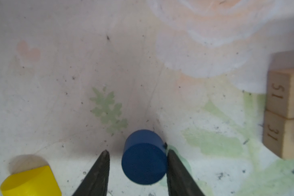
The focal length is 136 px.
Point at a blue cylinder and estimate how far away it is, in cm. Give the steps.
Location: (144, 160)
Edges: (121, 157), (167, 157)
Span in pixels = 167 − 121 = 46 px
Physical span ≈ 2.8 cm
Distance = focal length × physical span / span in pixels = 136 × 2.8 / 46 = 8.3 cm
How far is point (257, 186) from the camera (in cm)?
10.3
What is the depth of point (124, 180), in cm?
10.8
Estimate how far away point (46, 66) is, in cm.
9.4
